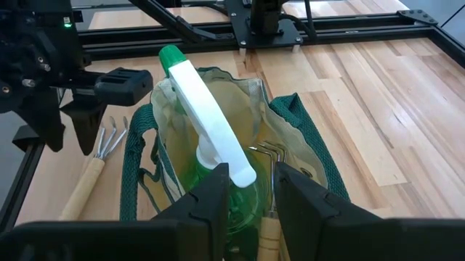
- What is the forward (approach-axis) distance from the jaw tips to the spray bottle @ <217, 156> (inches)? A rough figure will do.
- Still 1 inch.
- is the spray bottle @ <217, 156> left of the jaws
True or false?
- true
